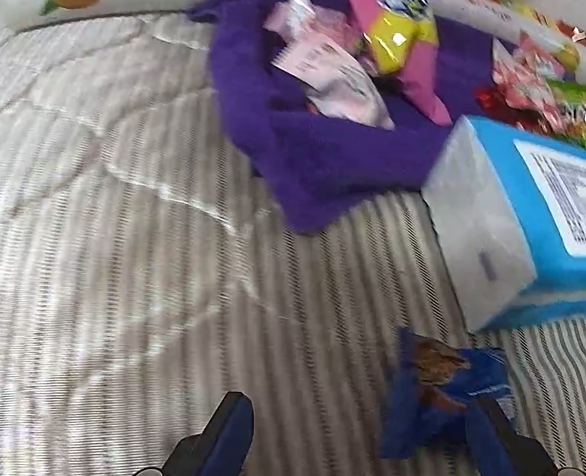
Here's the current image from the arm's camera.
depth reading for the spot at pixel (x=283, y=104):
17.6 cm.
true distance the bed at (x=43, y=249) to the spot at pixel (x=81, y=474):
9.7 cm.
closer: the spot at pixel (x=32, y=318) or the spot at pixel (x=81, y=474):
The spot at pixel (x=81, y=474).
